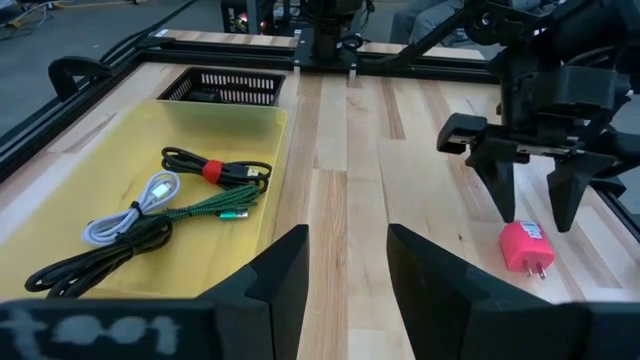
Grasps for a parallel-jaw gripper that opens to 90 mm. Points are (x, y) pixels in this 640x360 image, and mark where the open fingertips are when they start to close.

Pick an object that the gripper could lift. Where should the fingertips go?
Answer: [[252, 227], [277, 230]]

